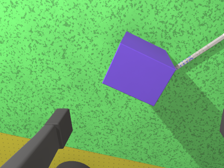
Q: How far into the scene is the spot at pixel (149, 82), counting from the camera (inches)? Round it.
A: In camera coordinates, the spot at pixel (149, 82) has a depth of 8 inches.
Q: I'm wondering how far the spot at pixel (70, 89) is from the box at (139, 69). [inches] Round it.
A: From the box at (139, 69) to the spot at pixel (70, 89) it is 6 inches.
Q: Of the pencil at (203, 49) and the box at (139, 69), which lies nearer to the camera?
A: From the camera's viewpoint, the closer of the pencil at (203, 49) and the box at (139, 69) is the box.
Q: distance camera the spot at pixel (159, 59)
[inches] Round it.
A: The camera is separated from the spot at pixel (159, 59) by 8 inches.
Q: how far away is the spot at pixel (128, 135) from the camera in this shot
[inches] Round it.
A: The distance between the lens and the spot at pixel (128, 135) is 14 inches.
